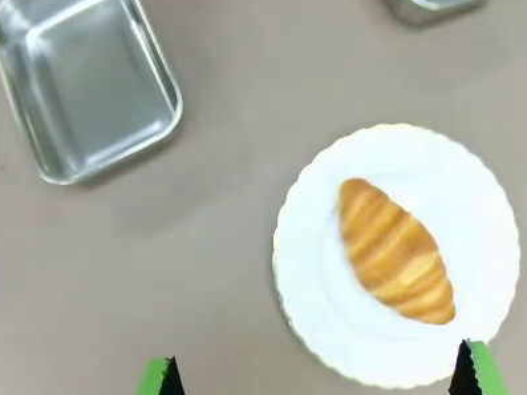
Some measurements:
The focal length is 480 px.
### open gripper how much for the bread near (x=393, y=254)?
around 67 mm

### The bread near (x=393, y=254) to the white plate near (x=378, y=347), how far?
around 87 mm

